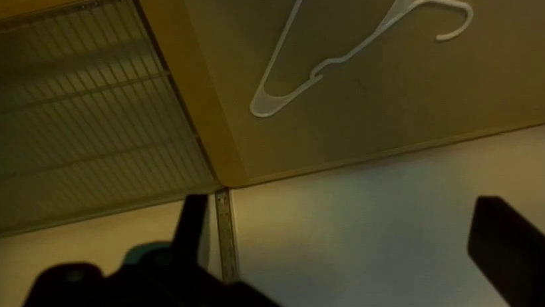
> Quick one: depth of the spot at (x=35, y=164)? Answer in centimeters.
About 70.9 centimeters.
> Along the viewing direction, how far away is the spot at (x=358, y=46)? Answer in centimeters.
It's about 61.8 centimeters away.
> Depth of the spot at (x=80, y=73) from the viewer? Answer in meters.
0.590 meters, roughly.
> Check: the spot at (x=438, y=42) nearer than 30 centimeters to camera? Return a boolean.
False
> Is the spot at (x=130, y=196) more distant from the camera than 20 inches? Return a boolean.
True
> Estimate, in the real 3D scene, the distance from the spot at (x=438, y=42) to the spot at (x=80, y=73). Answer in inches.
About 17.7 inches, straight-line.
